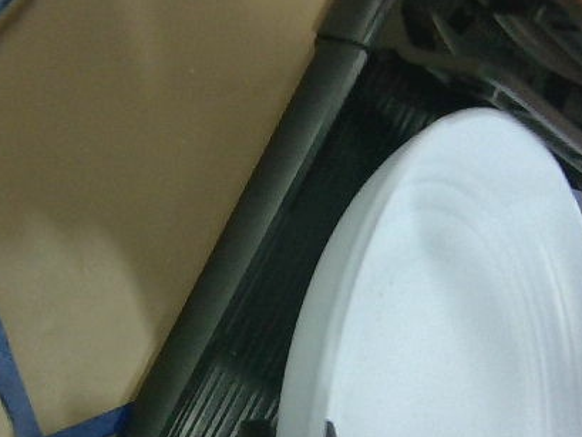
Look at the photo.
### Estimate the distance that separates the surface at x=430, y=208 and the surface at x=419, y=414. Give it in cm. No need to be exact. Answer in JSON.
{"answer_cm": 7}

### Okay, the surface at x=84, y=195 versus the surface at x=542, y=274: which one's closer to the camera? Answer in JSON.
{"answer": "surface at x=84, y=195"}

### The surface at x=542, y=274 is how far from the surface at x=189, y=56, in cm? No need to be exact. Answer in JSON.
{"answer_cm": 14}

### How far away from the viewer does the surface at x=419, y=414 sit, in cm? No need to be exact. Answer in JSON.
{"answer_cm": 22}

